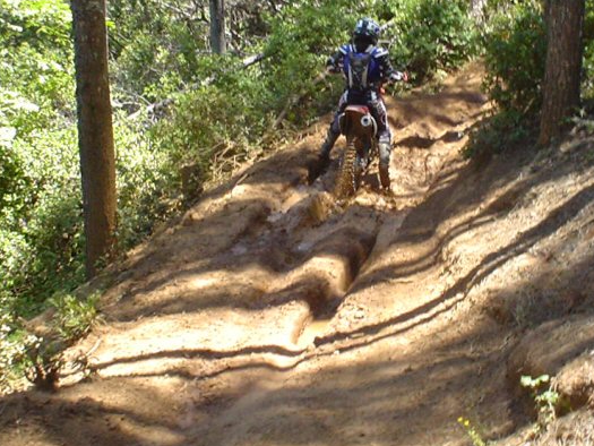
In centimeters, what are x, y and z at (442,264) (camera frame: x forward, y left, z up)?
(971, -167, -46)

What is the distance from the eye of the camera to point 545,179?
10.2 m

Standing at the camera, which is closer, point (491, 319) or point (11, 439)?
point (11, 439)

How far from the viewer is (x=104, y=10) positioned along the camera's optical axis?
9945 mm

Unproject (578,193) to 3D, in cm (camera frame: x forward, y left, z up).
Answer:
(934, -313, 33)

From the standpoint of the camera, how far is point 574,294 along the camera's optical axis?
24.0ft

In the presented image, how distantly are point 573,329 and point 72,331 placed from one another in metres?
4.60

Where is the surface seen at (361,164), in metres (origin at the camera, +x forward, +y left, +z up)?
(12.58, -0.96, 0.87)

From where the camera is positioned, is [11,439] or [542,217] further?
[542,217]

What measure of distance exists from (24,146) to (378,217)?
539cm

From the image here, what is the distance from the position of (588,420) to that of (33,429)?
386 cm

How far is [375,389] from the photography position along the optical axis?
726cm

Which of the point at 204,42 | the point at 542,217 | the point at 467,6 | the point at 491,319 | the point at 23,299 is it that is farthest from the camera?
the point at 204,42

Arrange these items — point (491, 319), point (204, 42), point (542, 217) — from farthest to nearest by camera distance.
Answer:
1. point (204, 42)
2. point (542, 217)
3. point (491, 319)

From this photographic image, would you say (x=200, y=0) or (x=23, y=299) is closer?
(x=23, y=299)

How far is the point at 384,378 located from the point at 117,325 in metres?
2.88

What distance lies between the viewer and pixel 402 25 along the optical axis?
16444 millimetres

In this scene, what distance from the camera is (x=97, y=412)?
271 inches

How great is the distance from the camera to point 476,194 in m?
11.3

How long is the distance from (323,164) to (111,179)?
3593mm

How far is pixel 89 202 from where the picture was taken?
1046 cm

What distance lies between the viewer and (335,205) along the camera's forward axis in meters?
12.3

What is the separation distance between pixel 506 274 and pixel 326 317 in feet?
7.05
